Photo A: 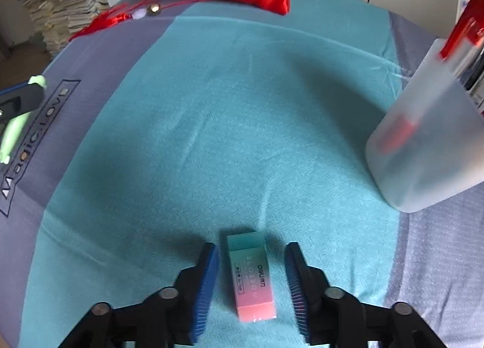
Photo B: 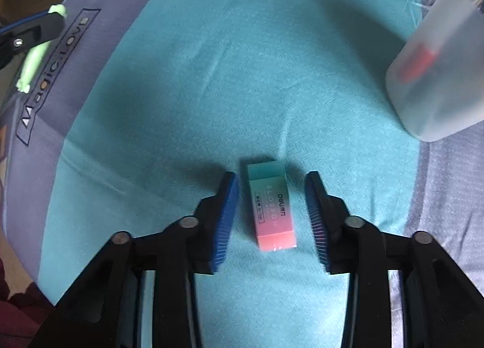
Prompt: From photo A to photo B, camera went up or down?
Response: down

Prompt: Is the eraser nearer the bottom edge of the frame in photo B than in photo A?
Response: no

